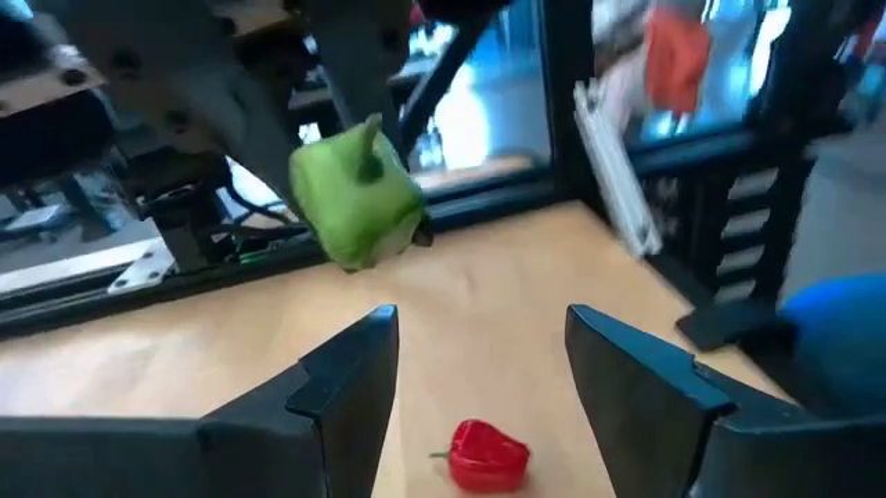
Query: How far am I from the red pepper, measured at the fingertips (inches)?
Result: 4.3 in
